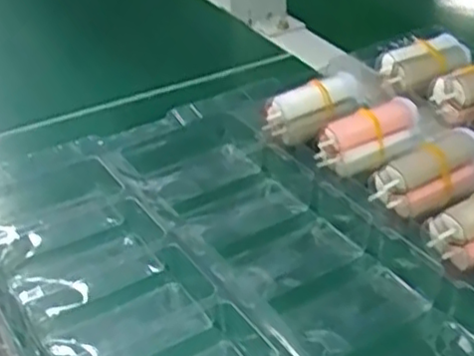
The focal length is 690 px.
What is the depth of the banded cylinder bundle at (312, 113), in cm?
46.0
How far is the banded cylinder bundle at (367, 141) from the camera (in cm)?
43.0
